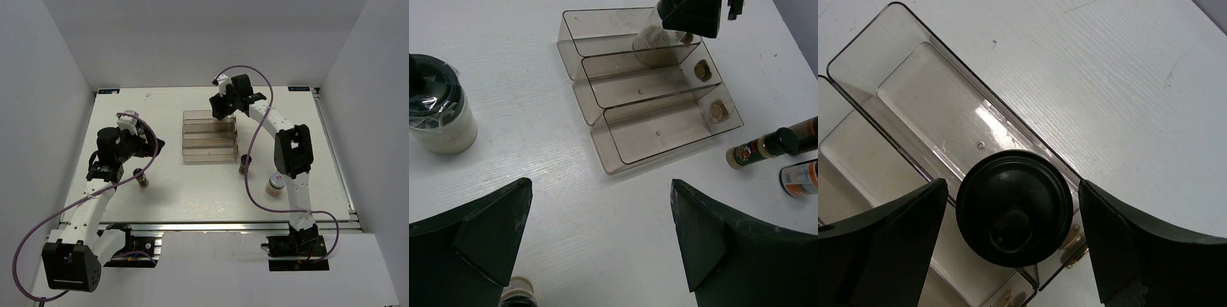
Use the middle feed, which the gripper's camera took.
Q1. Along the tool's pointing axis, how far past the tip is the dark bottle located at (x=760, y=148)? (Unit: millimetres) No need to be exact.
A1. Roughly 178 mm ahead of the tips.

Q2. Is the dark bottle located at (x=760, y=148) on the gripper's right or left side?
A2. Right.

